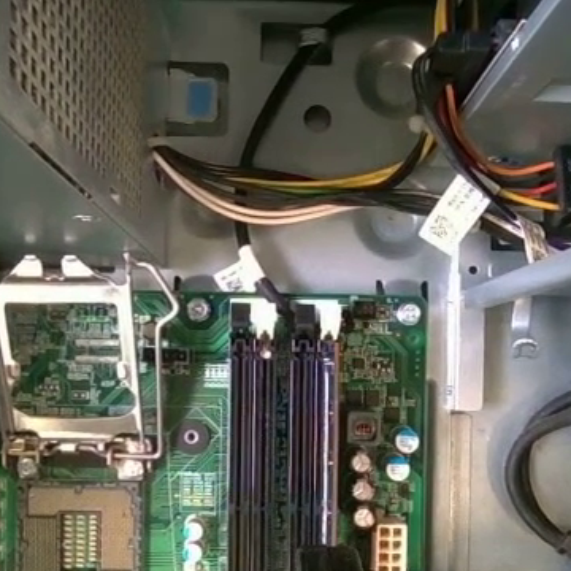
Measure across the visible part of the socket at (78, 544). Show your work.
Physical span ≈ 4.0 cm
Endpoints: (19, 544), (137, 544)
Span in pixels = 137 - 19 = 118 px
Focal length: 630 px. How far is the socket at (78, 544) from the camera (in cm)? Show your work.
Depth = focal length × physical span / span in pixels = 630 × 4.0 / 118 = 21.4 cm
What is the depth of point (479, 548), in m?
0.233
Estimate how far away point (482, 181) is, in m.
0.185
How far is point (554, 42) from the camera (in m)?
0.136
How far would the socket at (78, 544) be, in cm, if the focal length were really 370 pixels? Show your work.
Depth = focal length × physical span / span in pixels = 370 × 4.0 / 118 = 12.5 cm
